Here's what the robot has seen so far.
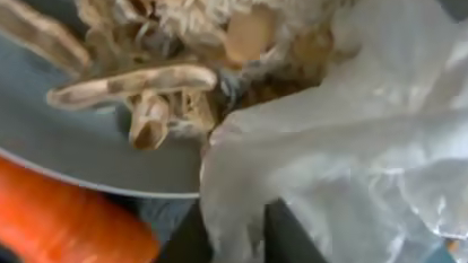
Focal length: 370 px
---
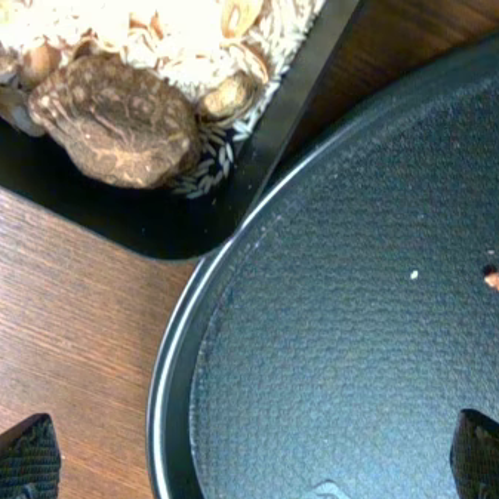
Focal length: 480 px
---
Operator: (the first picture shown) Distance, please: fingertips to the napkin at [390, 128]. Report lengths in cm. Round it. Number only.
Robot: 5
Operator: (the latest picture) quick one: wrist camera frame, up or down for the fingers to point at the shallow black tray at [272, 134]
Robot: up
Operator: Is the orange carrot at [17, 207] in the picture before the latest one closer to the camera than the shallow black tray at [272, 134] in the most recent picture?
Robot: yes
